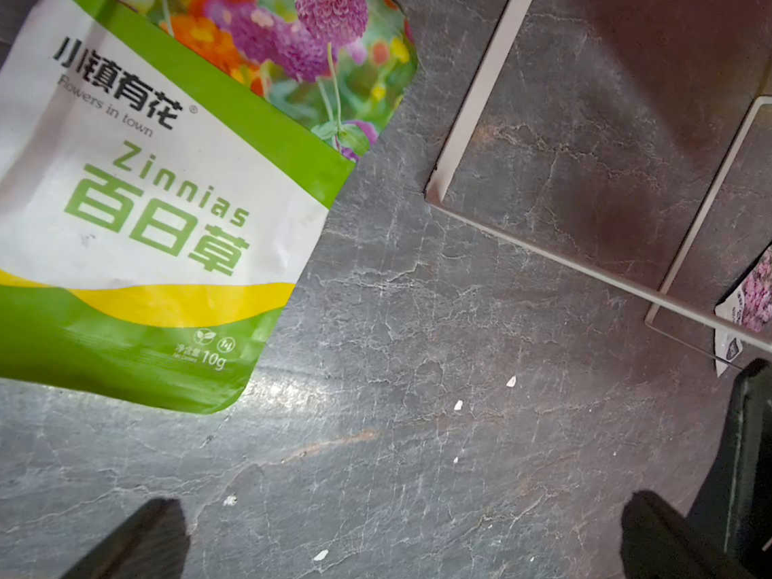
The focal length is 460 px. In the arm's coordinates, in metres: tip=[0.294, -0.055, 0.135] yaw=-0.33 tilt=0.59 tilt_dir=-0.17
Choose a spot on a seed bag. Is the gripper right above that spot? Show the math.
Seed bag: at (100, 253)
Where the gripper would land: (243, 296)
Gap right in the picture: about -0.044 m
Gap up in the picture: about 0.027 m
Picture right, in the arm's axes = (cos(yaw), sin(yaw)) = (cos(-0.33), sin(-0.33)) = (0.946, -0.324)
Picture up, in the arm's axes = (-sin(yaw), cos(yaw)) = (0.324, 0.946)
Move = gap right * picture right + gap up * picture up = -0.044 * (0.946, -0.324) + 0.027 * (0.324, 0.946) = (-0.033, 0.040) m
New position = tip + move = (0.294, -0.055) + (-0.033, 0.040) = (0.261, -0.015) m
Distance to move = sqrt((-0.033)^2 + 0.040^2) = 0.052 m
Lined up (within 0.02 m)? 0.052 >= 0.02, so no
